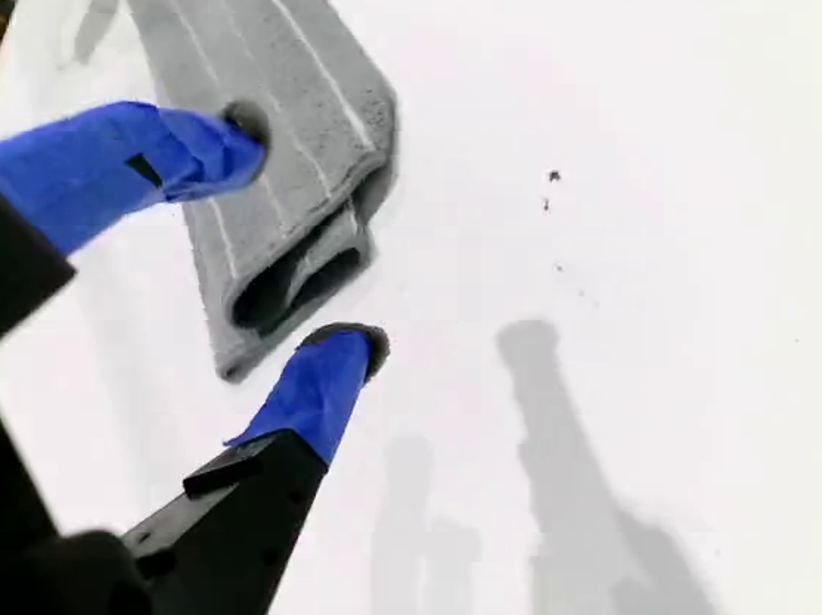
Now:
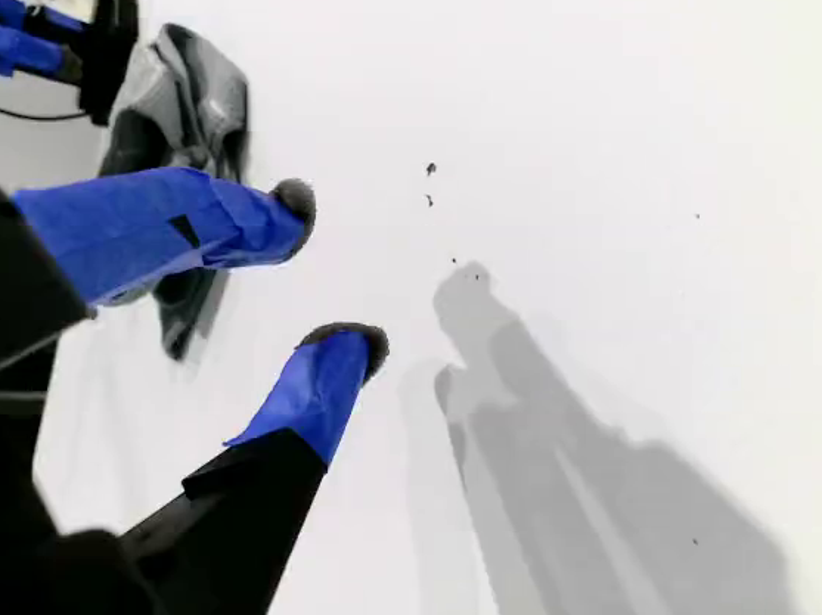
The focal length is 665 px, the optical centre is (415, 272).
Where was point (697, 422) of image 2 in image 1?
[759, 483]
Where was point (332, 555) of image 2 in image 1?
[379, 451]
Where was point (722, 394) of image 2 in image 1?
[786, 473]
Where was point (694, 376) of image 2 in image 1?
[768, 453]
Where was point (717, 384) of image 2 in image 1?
[785, 465]
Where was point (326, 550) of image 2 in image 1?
[372, 446]
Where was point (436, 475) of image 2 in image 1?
[507, 432]
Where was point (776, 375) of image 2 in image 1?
out of view
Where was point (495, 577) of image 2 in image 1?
[547, 521]
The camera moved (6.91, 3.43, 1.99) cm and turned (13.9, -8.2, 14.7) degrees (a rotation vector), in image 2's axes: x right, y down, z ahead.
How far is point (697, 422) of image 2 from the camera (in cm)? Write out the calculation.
Match in image 1: (759, 483)
Lens distortion: small
Without the rotation = (759, 483) rotated by (-13.9, 8.2, -14.7) degrees = (1012, 577)
Disparity in x = 1012 - 697 = 315 px
Pixels from centre = 1012 - 415 = 597 px
Depth = (focal length * move right - pixels from centre * move ahead) / disparity = (665 * 6.91 - 597 * 1.99) / 315 = (4595.15 - 1188.03) / 315 = 3407.12 / 315 = 10.8 cm
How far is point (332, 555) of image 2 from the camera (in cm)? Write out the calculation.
Match in image 1: (379, 451)
Lens distortion: small
Without the rotation = (379, 451) rotated by (-13.9, 8.2, -14.7) degrees = (549, 632)
Disparity in x = 549 - 332 = 217 px
Pixels from centre = 549 - 415 = 134 px
Depth = (focal length * move right - pixels from centre * move ahead) / disparity = (665 * 6.91 - 134 * 1.99) / 217 = (4595.15 - 266.66) / 217 = 4328.49 / 217 = 19.9 cm
